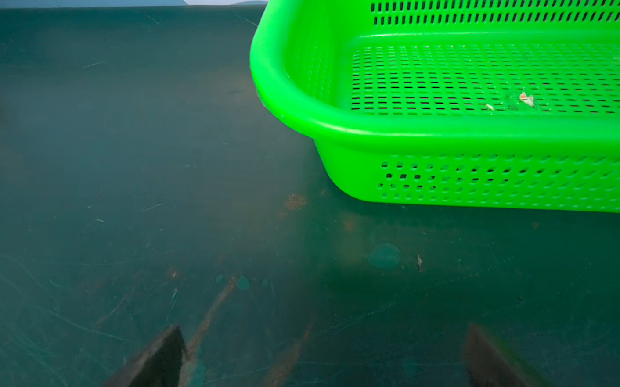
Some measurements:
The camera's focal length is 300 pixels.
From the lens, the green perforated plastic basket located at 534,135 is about 105 mm away.
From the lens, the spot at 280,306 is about 169 mm away.
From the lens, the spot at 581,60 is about 258 mm away.
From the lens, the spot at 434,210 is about 193 mm away.
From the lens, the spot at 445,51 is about 283 mm away.
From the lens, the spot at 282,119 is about 127 mm away.
